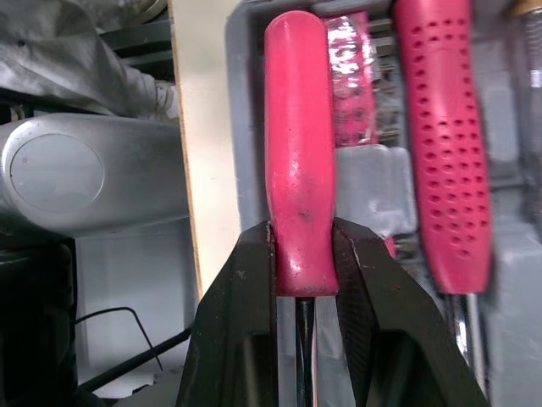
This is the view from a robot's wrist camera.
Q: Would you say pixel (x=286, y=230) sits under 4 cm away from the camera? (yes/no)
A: no
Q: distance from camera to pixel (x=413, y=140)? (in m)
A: about 0.112 m
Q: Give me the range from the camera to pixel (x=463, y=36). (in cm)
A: about 10.7 cm
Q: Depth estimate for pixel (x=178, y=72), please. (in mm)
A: about 146 mm
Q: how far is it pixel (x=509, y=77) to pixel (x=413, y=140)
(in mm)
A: about 38 mm
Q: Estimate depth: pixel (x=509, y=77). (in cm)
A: about 11.0 cm
